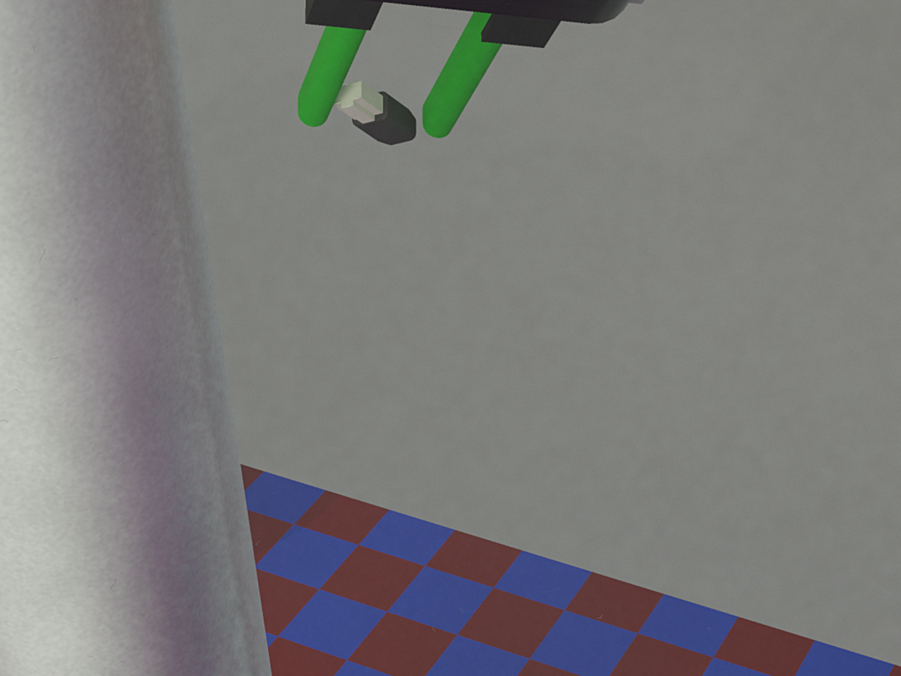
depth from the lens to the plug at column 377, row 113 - 71.5 centimeters.
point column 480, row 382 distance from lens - 220.2 centimeters.
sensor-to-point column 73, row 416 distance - 25.2 centimeters.
